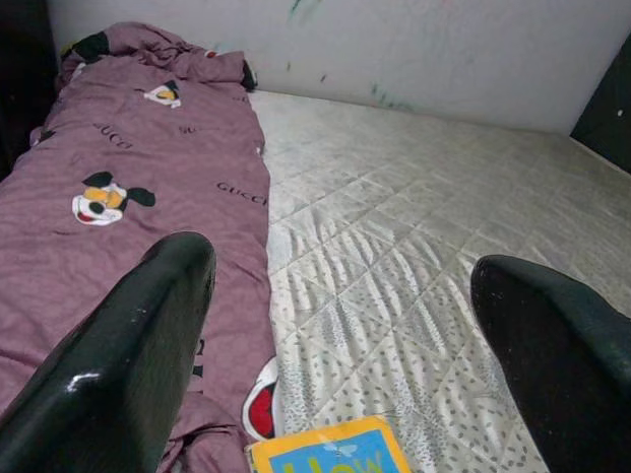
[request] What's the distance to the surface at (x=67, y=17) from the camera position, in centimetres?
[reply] 111.4 cm
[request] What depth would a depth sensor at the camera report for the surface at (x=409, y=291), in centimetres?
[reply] 65.7 cm
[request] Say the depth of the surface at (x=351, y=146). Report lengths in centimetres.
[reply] 108.2 cm
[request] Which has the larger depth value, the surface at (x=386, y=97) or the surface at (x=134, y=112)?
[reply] The surface at (x=386, y=97)
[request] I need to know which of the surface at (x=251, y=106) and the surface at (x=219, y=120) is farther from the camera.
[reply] The surface at (x=251, y=106)
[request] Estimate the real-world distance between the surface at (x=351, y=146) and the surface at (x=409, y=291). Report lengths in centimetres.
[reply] 53.9 cm
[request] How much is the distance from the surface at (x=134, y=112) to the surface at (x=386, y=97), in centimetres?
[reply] 84.5 cm
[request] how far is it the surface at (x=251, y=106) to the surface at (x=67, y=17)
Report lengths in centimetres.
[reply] 54.0 cm
